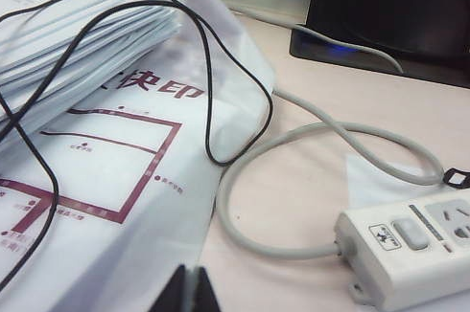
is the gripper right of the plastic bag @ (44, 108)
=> yes
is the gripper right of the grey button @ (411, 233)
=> no
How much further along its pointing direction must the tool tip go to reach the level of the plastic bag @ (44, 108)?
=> 20cm
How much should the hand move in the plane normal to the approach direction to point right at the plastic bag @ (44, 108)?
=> left: 12cm, down: 7cm
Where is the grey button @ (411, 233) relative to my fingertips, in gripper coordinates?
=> right: 12cm, down: 12cm, forward: 13cm
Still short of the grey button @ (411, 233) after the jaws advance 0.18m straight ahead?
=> no
